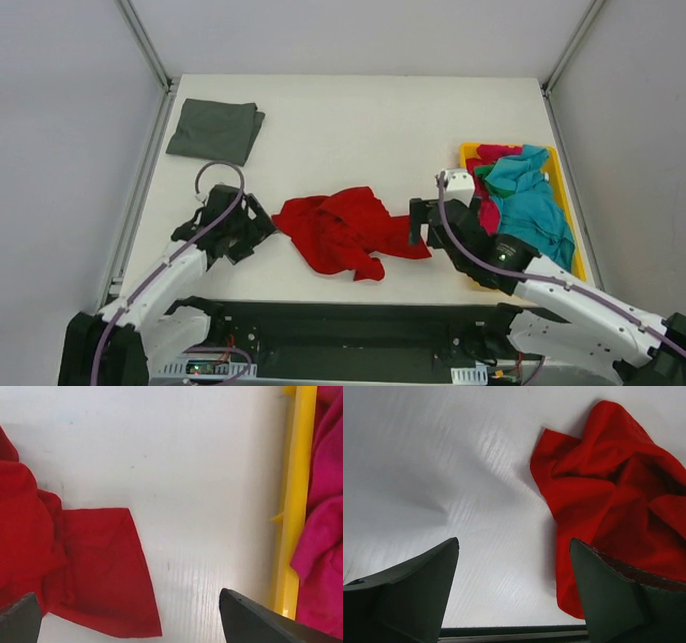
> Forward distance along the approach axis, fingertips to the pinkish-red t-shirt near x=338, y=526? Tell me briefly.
About 76 mm, forward only.
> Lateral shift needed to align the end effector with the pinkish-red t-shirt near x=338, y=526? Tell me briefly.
Roughly 147 mm right.
